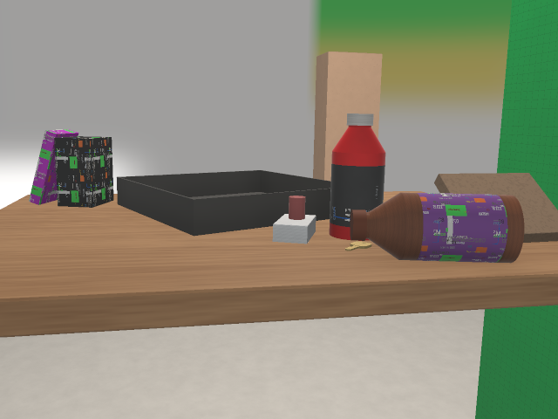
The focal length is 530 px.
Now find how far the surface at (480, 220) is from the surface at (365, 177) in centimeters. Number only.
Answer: 14.4
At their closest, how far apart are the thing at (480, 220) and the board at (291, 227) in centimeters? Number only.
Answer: 5.9
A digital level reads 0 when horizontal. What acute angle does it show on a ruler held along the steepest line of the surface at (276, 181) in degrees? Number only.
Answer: 90
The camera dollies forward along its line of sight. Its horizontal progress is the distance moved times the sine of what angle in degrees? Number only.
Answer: 80
